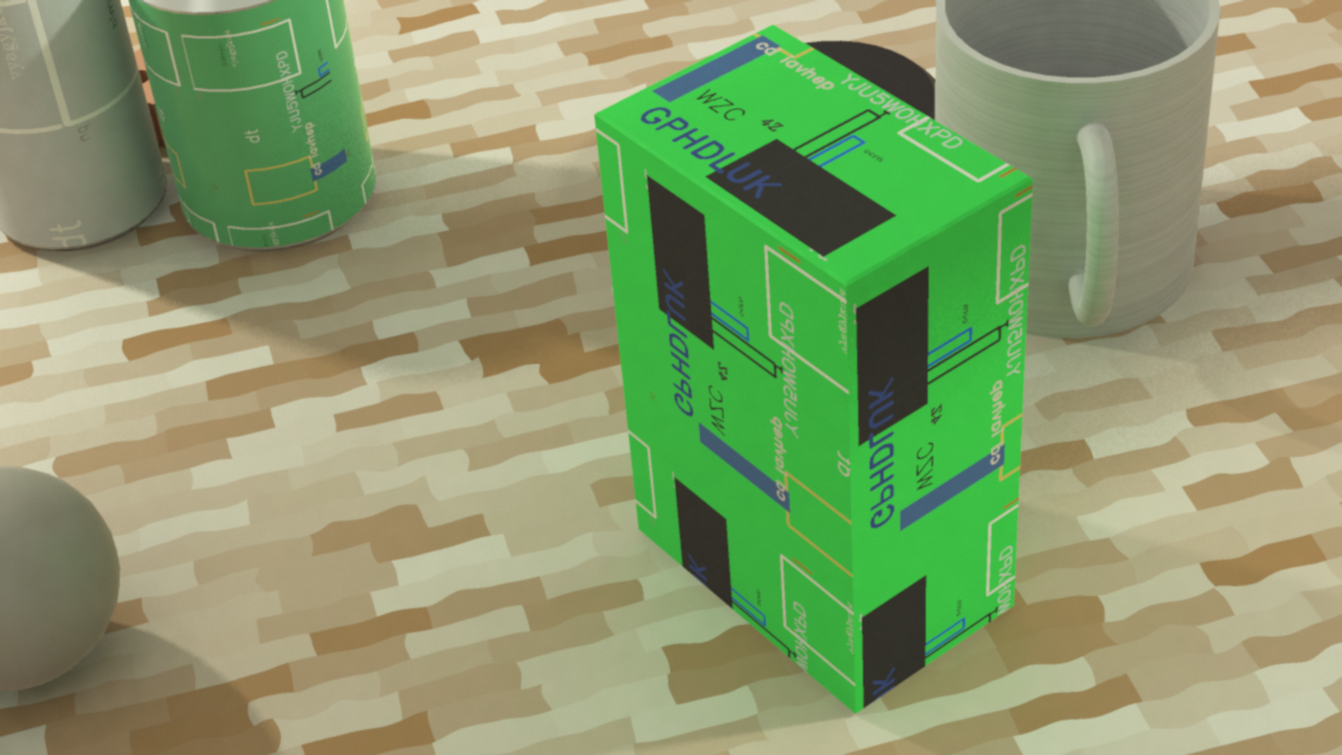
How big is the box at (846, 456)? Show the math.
Physical span ≈ 19.0 cm
Edges: (802, 41), (872, 701)
Span in pixels = sqrt((872 - 802)^2 + (701 - 41)^2) = 664 px
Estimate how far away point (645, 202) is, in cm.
62.3
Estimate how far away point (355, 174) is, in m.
0.850
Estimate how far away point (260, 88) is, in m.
0.801
